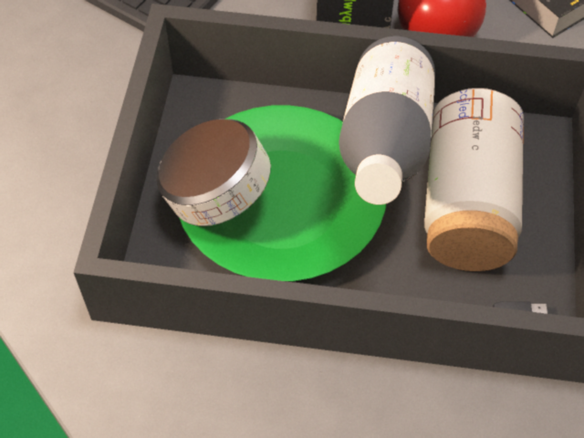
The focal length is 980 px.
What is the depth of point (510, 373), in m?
0.73
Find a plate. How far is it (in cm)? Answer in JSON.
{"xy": [294, 203], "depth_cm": 79.8}
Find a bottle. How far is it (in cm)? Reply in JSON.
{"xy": [389, 118], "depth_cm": 66.9}
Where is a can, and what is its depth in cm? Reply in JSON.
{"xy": [213, 172], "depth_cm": 73.3}
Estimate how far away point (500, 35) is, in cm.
90.7
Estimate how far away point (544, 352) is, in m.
0.69
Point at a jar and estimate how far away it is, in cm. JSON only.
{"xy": [474, 180], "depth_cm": 72.9}
